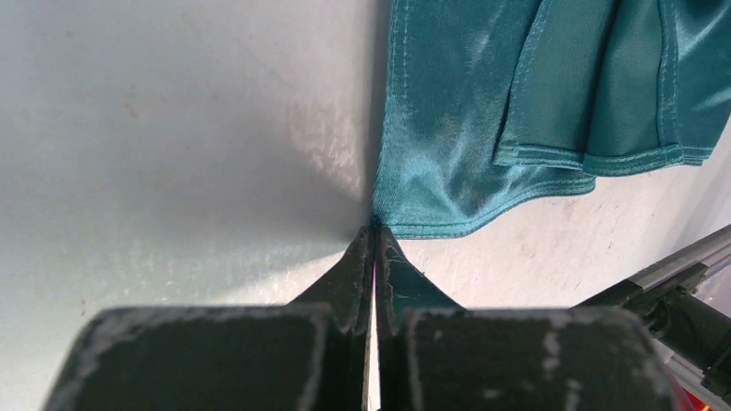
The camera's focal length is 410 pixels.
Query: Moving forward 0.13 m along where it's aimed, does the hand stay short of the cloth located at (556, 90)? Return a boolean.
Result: False
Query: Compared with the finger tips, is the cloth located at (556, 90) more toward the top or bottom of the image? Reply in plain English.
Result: The cloth located at (556, 90) is closer to the top edge than the finger tips.
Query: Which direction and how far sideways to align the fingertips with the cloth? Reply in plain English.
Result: It comes to 0.077 m to the right.
